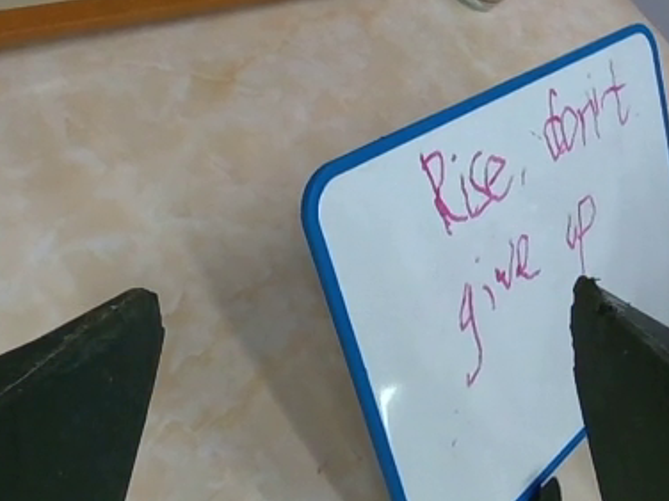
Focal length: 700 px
Q1. Along the direction of approach, how far does the board located at column 456, row 230 lie ahead of the tips? Use inches.
A1. 4.9 inches

Q2. State whether the board located at column 456, row 230 appears left or right of the gripper.
A2. Right

